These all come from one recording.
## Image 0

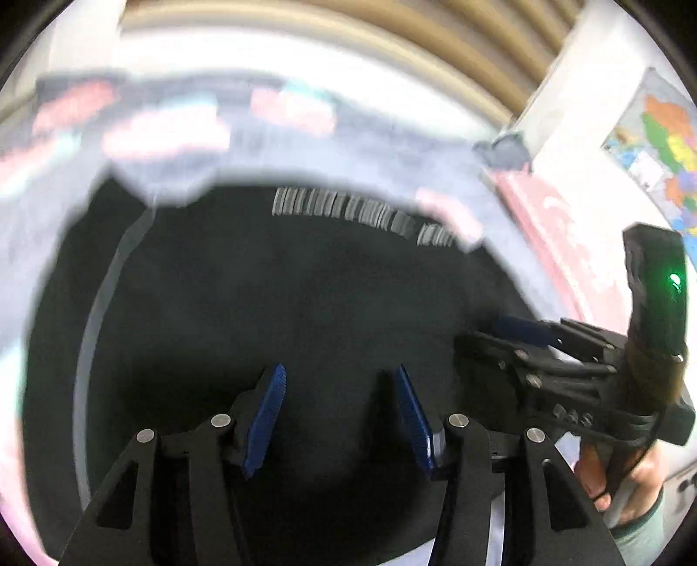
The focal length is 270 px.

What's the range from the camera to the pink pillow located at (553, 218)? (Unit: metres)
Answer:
0.618
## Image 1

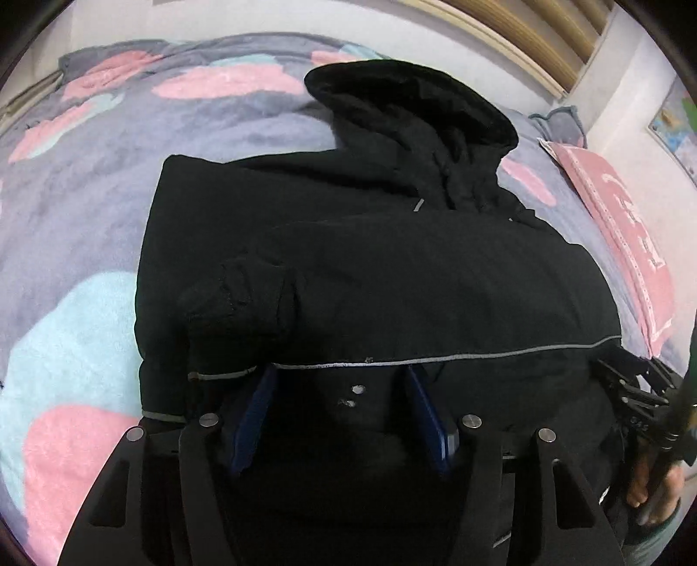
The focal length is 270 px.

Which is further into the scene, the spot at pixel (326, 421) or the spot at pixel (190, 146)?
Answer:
spot at pixel (190, 146)
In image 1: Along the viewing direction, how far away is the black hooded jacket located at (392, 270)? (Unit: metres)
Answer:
0.125
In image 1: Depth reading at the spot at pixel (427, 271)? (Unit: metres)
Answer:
0.127
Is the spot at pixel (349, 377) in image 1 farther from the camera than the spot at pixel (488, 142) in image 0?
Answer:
no
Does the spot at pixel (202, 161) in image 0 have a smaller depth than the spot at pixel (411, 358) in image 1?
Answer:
no
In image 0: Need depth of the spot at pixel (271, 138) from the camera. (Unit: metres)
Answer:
0.425
